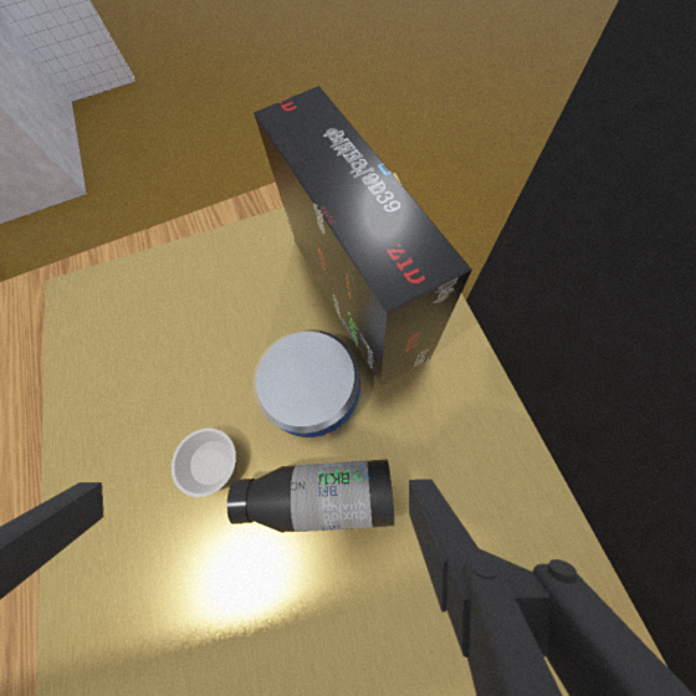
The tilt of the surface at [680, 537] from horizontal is 90°.
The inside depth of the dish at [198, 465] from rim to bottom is 1.3 cm.
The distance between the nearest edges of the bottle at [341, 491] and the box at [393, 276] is 6.1 cm.
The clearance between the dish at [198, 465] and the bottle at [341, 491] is 0.7 cm.
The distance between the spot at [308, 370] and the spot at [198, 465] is 11.9 cm.
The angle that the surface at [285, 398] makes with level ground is 0°.
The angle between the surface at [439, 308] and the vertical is 0°.
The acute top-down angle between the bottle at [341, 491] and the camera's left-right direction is 3°.
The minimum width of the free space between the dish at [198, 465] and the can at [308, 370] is 3.3 cm.
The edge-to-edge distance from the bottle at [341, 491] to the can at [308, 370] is 2.2 cm.
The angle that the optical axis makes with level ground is 68°.
